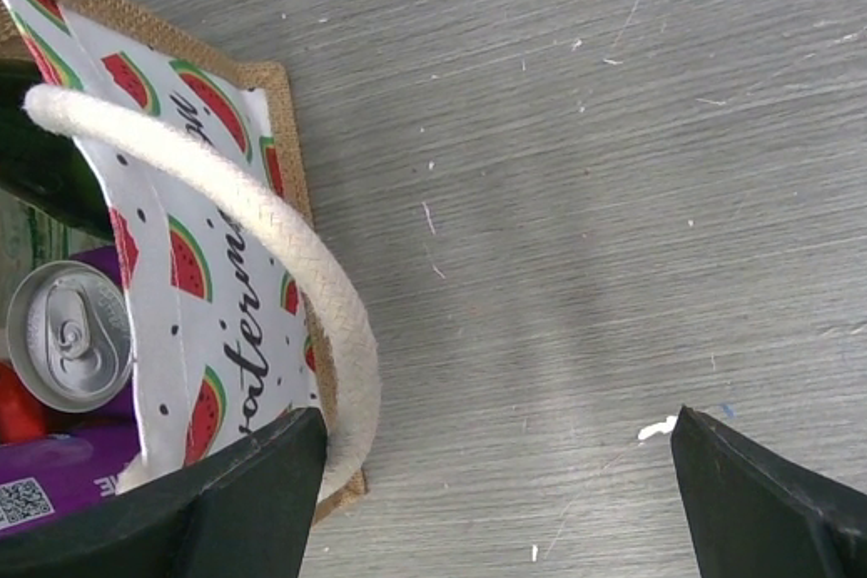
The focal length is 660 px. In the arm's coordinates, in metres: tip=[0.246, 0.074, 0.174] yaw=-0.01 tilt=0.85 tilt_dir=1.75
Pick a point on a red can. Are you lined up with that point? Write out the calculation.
Red can: at (17, 418)
Going straight down, the gripper lands at: (577, 370)
Error right in the picture ≈ -0.195 m
Error up in the picture ≈ -0.012 m
Picture right, in the arm's axes = (cos(yaw), sin(yaw)) = (cos(-0.01), sin(-0.01)) = (1.000, -0.010)
Picture up, in the arm's axes = (-sin(yaw), cos(yaw)) = (0.010, 1.000)
Move = error right · picture right + error up · picture up = -0.195 · (1.000, -0.010) + (-0.012) · (0.010, 1.000) = (-0.195, -0.010) m
Goal = tip + move = (0.246, 0.074) + (-0.195, -0.010) = (0.051, 0.064) m
Length of the move = √((-0.195)² + (-0.010)²) = 0.195 m
Lined up (within 0.02 m)? 0.195 ≥ 0.02, so no
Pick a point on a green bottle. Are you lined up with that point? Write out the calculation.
Green bottle: at (32, 162)
Going straight down, the gripper lands at: (577, 370)
Error right in the picture ≈ -0.162 m
Error up in the picture ≈ 0.075 m
Picture right, in the arm's axes = (cos(yaw), sin(yaw)) = (cos(-0.01), sin(-0.01)) = (1.000, -0.010)
Picture up, in the arm's axes = (-sin(yaw), cos(yaw)) = (0.010, 1.000)
Move = error right · picture right + error up · picture up = -0.162 · (1.000, -0.010) + 0.075 · (0.010, 1.000) = (-0.161, 0.077) m
Goal = tip + move = (0.246, 0.074) + (-0.161, 0.077) = (0.085, 0.151) m
Length of the move = √((-0.161)² + 0.077²) = 0.178 m
Lined up (within 0.02 m)? 0.178 ≥ 0.02, so no
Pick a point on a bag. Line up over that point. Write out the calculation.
Bag: at (243, 254)
Going straight down, the gripper lands at: (577, 370)
Error right in the picture ≈ -0.122 m
Error up in the picture ≈ 0.050 m
Picture right, in the arm's axes = (cos(yaw), sin(yaw)) = (cos(-0.01), sin(-0.01)) = (1.000, -0.010)
Picture up, in the arm's axes = (-sin(yaw), cos(yaw)) = (0.010, 1.000)
Move = error right · picture right + error up · picture up = -0.122 · (1.000, -0.010) + 0.050 · (0.010, 1.000) = (-0.121, 0.051) m
Goal = tip + move = (0.246, 0.074) + (-0.121, 0.051) = (0.125, 0.125) m
Length of the move = √((-0.121)² + 0.051²) = 0.131 m
Lined up before the move (within 0.02 m)? 0.131 ≥ 0.02, so no
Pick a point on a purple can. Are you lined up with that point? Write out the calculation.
Purple can: at (45, 480)
Going straight down, the gripper lands at: (577, 370)
Error right in the picture ≈ -0.150 m
Error up in the picture ≈ -0.025 m
Picture right, in the arm's axes = (cos(yaw), sin(yaw)) = (cos(-0.01), sin(-0.01)) = (1.000, -0.010)
Picture up, in the arm's axes = (-sin(yaw), cos(yaw)) = (0.010, 1.000)
Move = error right · picture right + error up · picture up = -0.150 · (1.000, -0.010) + (-0.025) · (0.010, 1.000) = (-0.150, -0.024) m
Goal = tip + move = (0.246, 0.074) + (-0.150, -0.024) = (0.096, 0.050) m
Length of the move = √((-0.150)² + (-0.024)²) = 0.152 m
Lined up (within 0.02 m)? 0.152 ≥ 0.02, so no
